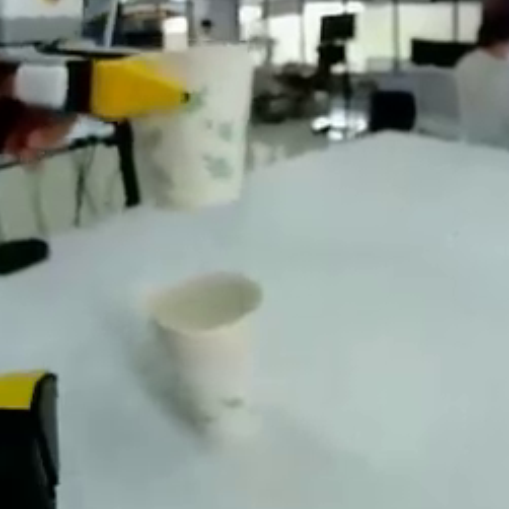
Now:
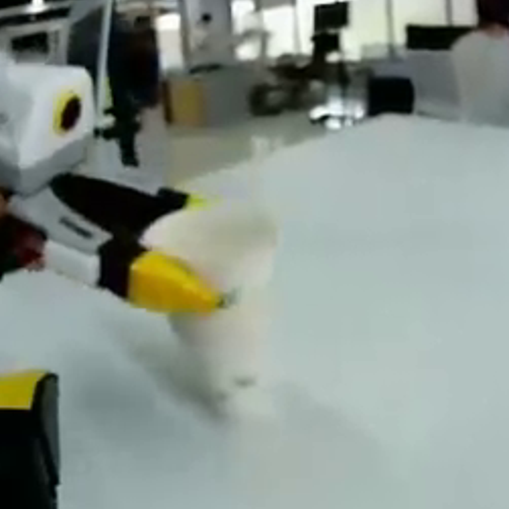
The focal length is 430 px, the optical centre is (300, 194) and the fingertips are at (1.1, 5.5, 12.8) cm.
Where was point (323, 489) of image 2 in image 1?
[308, 507]
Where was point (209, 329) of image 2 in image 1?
[198, 351]
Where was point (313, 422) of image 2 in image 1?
[305, 439]
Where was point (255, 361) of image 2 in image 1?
[243, 382]
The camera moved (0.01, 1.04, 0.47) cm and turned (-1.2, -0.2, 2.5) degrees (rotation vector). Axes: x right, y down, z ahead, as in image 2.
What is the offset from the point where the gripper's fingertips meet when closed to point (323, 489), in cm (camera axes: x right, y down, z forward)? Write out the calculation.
Match in image 1: (308, 507)
Lens distortion: too large to triangulate
Depth ≈ 20.9 cm
Right of the camera ≈ 1.4 cm
Down from the camera ≈ 17.4 cm
Offset = (right, down, depth) - fingertips = (1.4, 17.4, 20.9) - (1.1, 5.5, 12.8) = (0.3, 11.9, 8.1) cm
Between the fingers? no
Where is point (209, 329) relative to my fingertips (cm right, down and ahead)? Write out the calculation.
Match in image 1: (198, 351)
Lens distortion: too large to triangulate
Depth ≈ 23.4 cm
Right of the camera ≈ -5.2 cm
Down from the camera ≈ 7.8 cm
Offset = (right, down, depth) - fingertips = (-5.2, 7.8, 23.4) - (1.1, 5.5, 12.8) = (-6.3, 2.3, 10.6) cm
Between the fingers? no
